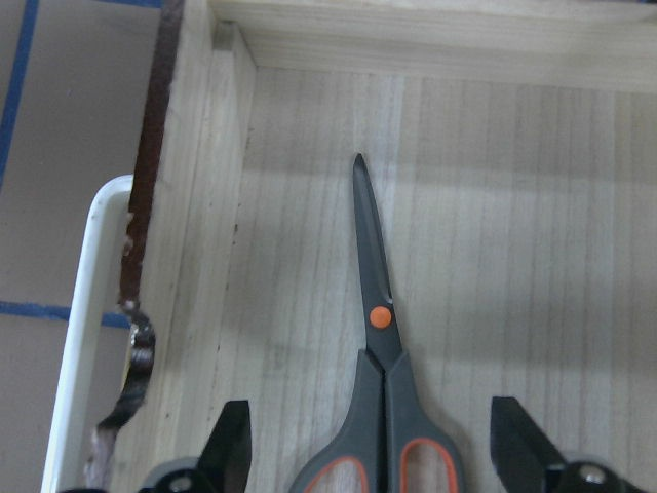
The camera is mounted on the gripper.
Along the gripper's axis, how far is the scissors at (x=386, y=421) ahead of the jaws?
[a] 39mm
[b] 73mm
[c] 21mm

b

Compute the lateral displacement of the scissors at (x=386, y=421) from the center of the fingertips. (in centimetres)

1.5cm right.

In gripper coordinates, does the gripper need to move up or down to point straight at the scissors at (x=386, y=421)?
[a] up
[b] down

b

